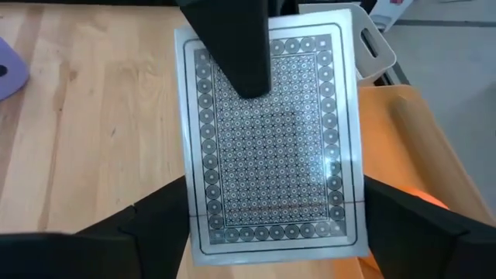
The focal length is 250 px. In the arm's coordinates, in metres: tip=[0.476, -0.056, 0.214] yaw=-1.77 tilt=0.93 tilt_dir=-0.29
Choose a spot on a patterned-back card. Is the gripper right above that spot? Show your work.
Patterned-back card: at (273, 152)
Going straight down, the gripper lands at: (273, 183)
Gap right in the picture: about -0.004 m
Gap up in the picture: about 0.004 m
Picture right, in the arm's axes = (cos(yaw), sin(yaw)) = (cos(-1.77), sin(-1.77)) = (-0.198, -0.980)
Picture up, in the arm's axes = (-sin(yaw), cos(yaw)) = (0.980, -0.198)
Move = gap right * picture right + gap up * picture up = -0.004 * (-0.198, -0.980) + 0.004 * (0.980, -0.198) = (0.005, 0.003) m
Goal = tip + move = (0.476, -0.056) + (0.005, 0.003) = (0.481, -0.053) m
Distance to move = sqrt(0.005^2 + 0.003^2) = 0.006 m
Lined up (within 0.02 m)? 0.006 < 0.02, so yes
